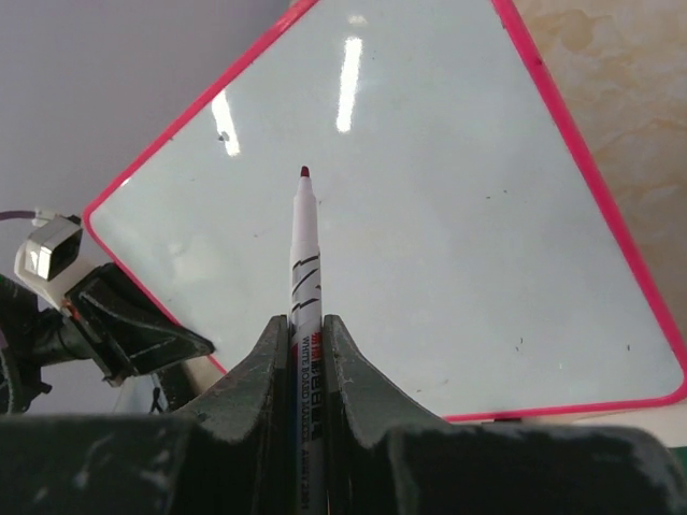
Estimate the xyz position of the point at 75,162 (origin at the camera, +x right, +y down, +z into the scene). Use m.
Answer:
(-0.407, -0.144, 0.684)

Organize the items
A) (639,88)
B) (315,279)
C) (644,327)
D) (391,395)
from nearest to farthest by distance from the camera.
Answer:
(391,395) < (315,279) < (644,327) < (639,88)

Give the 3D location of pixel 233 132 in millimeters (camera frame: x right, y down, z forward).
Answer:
(-62, -71, 261)

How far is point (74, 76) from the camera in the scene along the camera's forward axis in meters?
0.631

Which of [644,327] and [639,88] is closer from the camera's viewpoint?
[644,327]

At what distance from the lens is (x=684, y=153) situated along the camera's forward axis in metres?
0.286

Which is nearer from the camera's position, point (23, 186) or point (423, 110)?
point (423, 110)

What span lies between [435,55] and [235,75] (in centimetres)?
10.4

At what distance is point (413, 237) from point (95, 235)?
0.274 m

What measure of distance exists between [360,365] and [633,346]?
0.213m

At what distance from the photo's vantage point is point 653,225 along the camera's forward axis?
0.292 metres

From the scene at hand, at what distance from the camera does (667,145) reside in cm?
29.4

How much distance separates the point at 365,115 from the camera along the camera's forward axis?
22.7cm

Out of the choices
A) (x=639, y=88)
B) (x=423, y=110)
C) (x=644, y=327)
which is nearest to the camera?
(x=423, y=110)

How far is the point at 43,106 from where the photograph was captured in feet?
2.063

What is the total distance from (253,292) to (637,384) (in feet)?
0.812

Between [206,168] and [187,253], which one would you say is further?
[187,253]

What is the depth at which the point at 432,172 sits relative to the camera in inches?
9.16

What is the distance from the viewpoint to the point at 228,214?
0.992 ft

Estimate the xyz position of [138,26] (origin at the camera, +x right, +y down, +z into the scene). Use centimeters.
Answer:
(-29.1, -32.7, 64.2)

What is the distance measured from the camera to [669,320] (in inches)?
9.12

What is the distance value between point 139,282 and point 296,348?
1.109 feet
